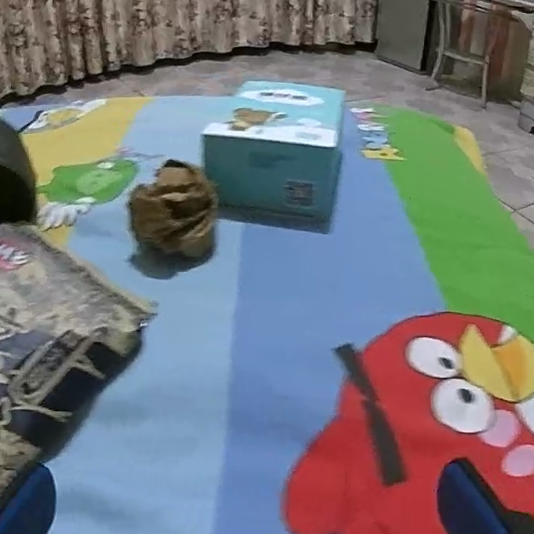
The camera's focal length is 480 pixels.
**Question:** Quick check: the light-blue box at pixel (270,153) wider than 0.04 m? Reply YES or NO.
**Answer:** YES

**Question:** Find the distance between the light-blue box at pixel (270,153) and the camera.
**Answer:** 242 mm

